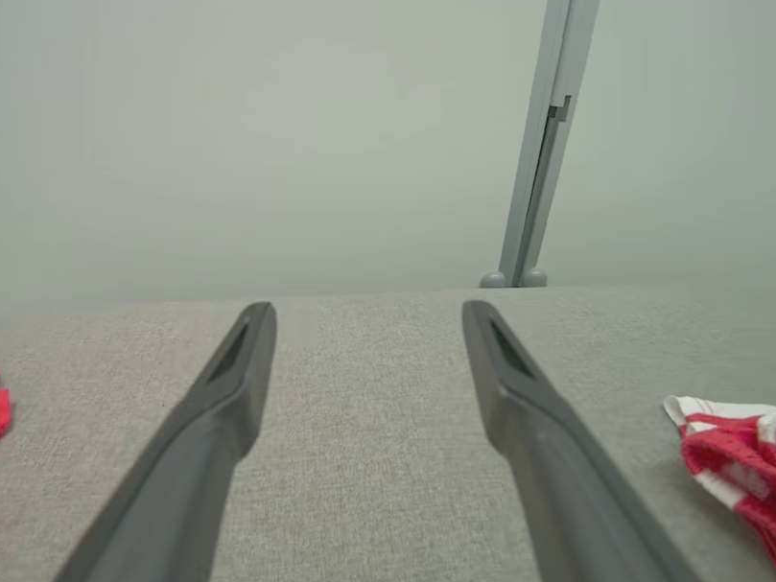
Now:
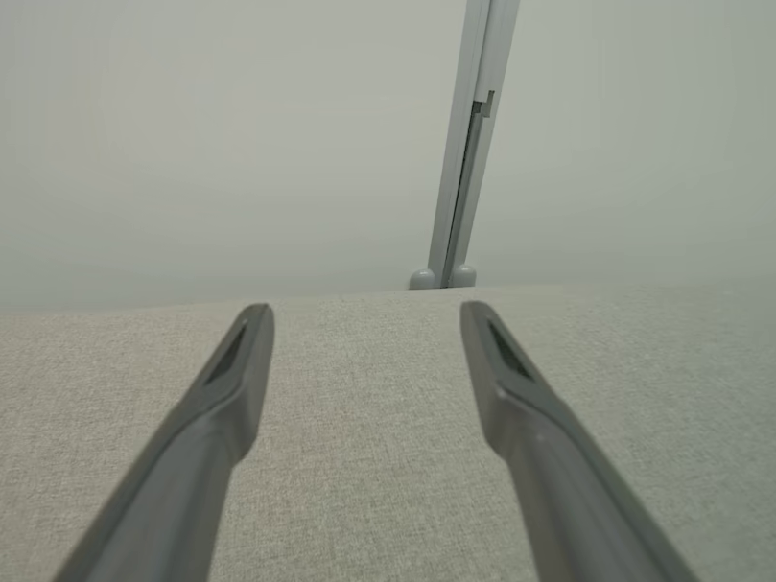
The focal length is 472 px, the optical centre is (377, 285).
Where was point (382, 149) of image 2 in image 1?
[458, 153]
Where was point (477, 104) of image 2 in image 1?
[553, 108]
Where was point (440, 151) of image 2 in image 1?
[515, 155]
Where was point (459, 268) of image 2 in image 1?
[530, 272]
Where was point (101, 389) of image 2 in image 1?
hidden
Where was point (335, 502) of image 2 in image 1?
[446, 472]
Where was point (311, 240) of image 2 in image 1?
[386, 241]
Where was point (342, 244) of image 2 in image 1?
[416, 246]
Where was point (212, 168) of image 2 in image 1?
[298, 172]
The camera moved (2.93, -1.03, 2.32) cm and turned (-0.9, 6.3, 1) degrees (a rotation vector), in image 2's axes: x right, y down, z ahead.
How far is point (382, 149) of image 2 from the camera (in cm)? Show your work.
Match in image 1: (458, 153)
Lens distortion: small
Corrected for the turn = (458, 153) rotated by (0.9, -6.3, -1) degrees = (403, 146)
Disparity in x = 403 - 382 = 21 px
Pixels from centre = 403 - 377 = 26 px
Depth = (focal length * move right - pixels from centre * move ahead) / disparity = (472 * 2.93 - 26 * 2.32) / 21 = (1382.96 - 60.32) / 21 = 1322.64 / 21 = 63.0 cm
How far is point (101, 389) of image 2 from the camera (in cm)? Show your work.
Match in image 1: hidden, so can't triangulate
Depth ~ 27.2 cm
